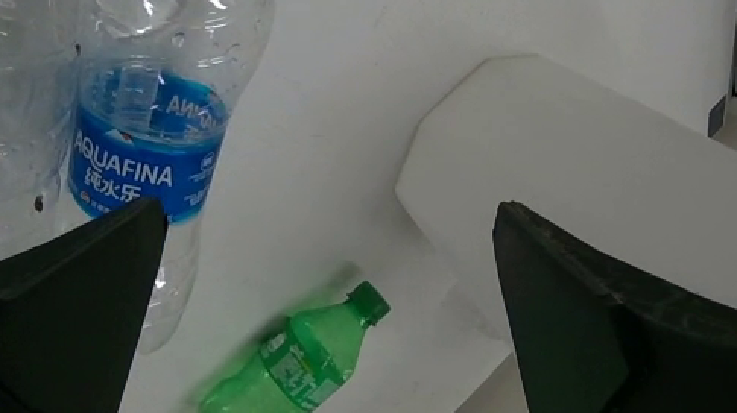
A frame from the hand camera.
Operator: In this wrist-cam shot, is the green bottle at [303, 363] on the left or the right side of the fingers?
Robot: left
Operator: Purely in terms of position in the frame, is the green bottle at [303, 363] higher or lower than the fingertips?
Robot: lower
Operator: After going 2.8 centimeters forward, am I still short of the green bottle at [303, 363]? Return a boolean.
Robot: true
